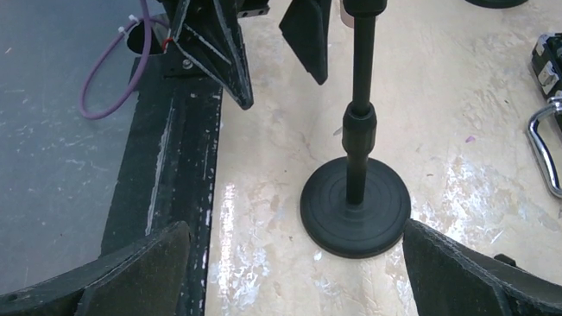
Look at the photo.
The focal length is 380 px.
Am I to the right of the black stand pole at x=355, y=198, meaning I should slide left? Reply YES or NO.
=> NO
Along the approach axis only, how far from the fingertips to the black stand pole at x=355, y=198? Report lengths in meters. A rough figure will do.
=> 0.15 meters
